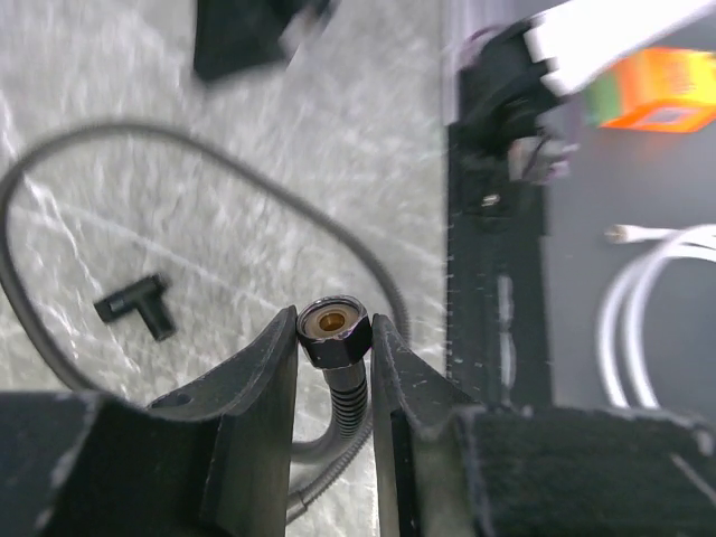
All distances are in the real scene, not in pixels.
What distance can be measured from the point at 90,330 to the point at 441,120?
453 mm

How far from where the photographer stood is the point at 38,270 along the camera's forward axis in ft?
1.399

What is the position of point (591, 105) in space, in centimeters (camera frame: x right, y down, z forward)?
(30.9, -21.8, 57.2)

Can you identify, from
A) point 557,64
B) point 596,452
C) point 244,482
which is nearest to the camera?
point 596,452

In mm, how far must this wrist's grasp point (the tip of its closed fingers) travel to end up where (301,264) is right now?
321

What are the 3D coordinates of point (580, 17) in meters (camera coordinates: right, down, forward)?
(0.186, -0.211, 0.360)

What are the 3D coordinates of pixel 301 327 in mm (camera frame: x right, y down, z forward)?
(-17, 17, 135)

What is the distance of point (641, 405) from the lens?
45.4 cm

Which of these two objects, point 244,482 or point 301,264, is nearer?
point 244,482

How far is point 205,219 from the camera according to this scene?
46.4 centimetres

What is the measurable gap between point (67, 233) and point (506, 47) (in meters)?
0.466

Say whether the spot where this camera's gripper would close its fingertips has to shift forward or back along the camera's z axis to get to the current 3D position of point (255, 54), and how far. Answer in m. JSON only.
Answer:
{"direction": "forward", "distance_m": 0.109}

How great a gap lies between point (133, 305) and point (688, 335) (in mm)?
606

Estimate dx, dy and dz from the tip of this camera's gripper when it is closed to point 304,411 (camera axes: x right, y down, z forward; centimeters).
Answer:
(-4.5, 11.9, 27.8)

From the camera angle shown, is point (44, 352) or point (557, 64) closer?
point (557, 64)

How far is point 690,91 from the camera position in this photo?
0.516m

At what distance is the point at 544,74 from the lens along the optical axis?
0.384 meters

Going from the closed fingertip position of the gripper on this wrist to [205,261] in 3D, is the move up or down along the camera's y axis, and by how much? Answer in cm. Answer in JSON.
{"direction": "up", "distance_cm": 2.8}

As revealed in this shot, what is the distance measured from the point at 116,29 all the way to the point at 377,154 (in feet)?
1.120

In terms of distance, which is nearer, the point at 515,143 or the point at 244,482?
the point at 244,482

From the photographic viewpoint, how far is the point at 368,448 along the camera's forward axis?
0.426 m

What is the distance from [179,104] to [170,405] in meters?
0.505

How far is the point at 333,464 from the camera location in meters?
0.412

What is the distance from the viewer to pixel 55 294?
42.3 cm

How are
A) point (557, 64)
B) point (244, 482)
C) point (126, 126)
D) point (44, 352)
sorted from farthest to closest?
point (126, 126)
point (44, 352)
point (557, 64)
point (244, 482)

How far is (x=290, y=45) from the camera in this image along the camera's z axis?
25.3 cm

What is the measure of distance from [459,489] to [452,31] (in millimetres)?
647
